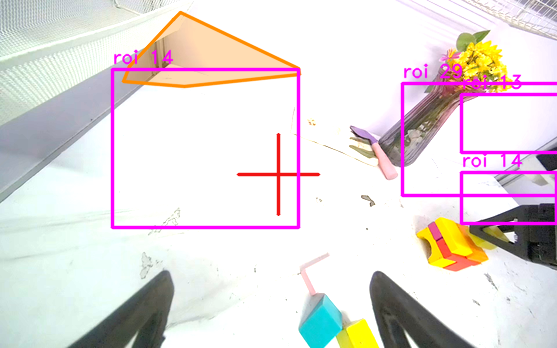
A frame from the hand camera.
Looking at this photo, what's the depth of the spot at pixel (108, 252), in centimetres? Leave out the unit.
22.5
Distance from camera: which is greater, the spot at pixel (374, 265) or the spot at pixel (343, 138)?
spot at pixel (343, 138)
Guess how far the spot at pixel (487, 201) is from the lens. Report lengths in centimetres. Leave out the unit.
56.3
